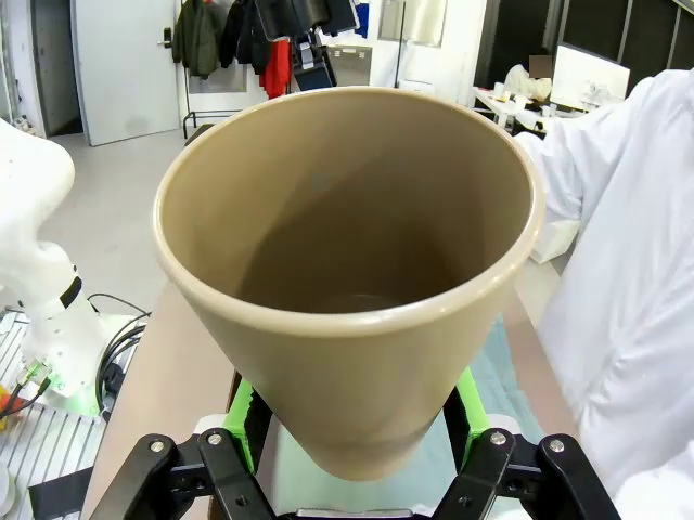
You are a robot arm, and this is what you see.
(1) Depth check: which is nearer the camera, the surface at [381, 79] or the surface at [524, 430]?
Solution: the surface at [524, 430]
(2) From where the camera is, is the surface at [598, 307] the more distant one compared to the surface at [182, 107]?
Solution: no
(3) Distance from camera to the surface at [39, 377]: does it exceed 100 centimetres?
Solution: no
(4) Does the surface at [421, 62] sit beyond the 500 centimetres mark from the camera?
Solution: no
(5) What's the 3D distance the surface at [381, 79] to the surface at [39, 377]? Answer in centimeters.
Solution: 380 centimetres
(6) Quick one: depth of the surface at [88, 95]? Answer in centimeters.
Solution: 300 centimetres
